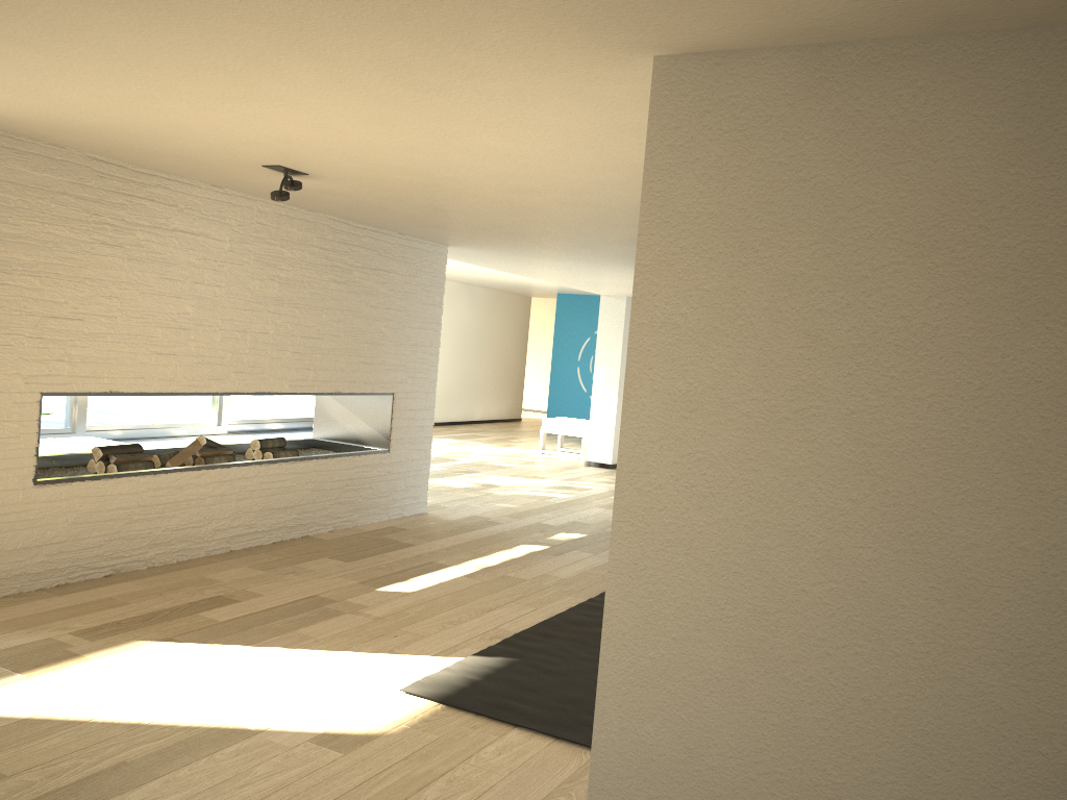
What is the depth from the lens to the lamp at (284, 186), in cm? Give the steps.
Opposite edges: (262, 166), (307, 173)
Real span across the view: about 20.6 cm
Span in the image = sqrt((307 - 262)^2 + (173 - 166)^2) = 46 px
Focal length: about 920 px
Depth = focal length * real span / span in the image = 920 * 20.6 / 46 = 412.0 cm
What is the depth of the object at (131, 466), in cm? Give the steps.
Opposite edges: (106, 468), (155, 463)
Real span across the view: about 25.8 cm
Span in the image = sqrt((155 - 106)^2 + (468 - 463)^2) = 49 px
Depth = focal length * real span / span in the image = 920 * 25.8 / 49 = 484.4 cm
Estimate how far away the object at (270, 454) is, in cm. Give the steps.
Opposite edges: (254, 455), (291, 451)
Real span across the view: about 23.2 cm
Span in the image = sqrt((291 - 254)^2 + (455 - 451)^2) = 37 px
Depth = focal length * real span / span in the image = 920 * 23.2 / 37 = 576.9 cm
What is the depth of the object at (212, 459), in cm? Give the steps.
Opposite edges: (194, 460), (235, 456)
Real span across the view: about 23.5 cm
Span in the image = sqrt((235 - 194)^2 + (460 - 456)^2) = 41 px
Depth = focal length * real span / span in the image = 920 * 23.5 / 41 = 527.3 cm
